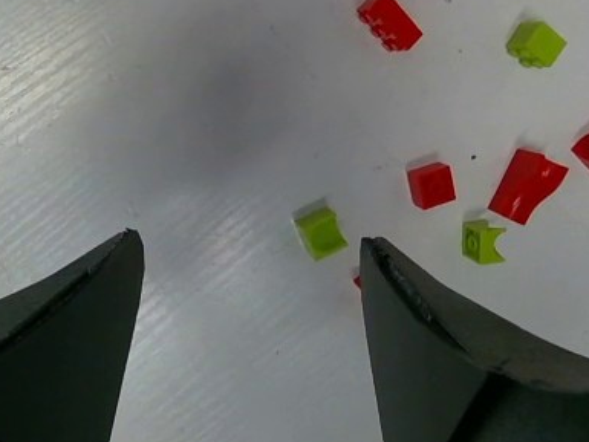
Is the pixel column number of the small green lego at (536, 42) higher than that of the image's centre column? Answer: yes
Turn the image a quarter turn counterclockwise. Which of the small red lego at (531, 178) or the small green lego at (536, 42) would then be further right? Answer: the small red lego
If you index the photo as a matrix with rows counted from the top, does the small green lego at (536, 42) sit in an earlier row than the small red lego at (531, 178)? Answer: yes
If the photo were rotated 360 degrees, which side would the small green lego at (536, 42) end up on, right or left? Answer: right
